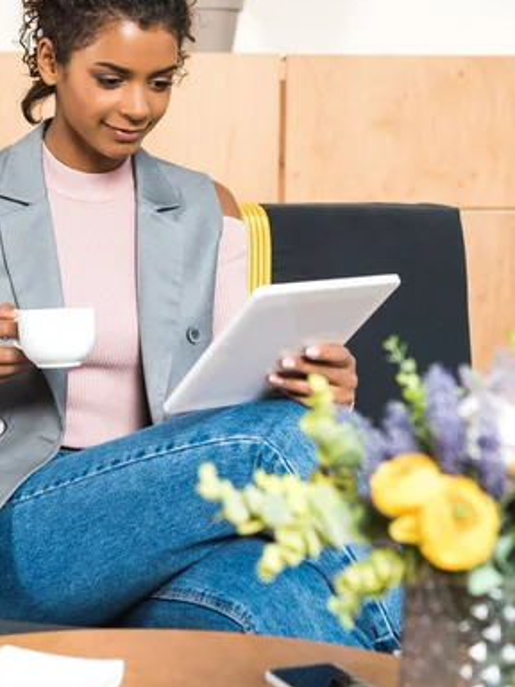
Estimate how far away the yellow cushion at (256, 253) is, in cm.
309.3
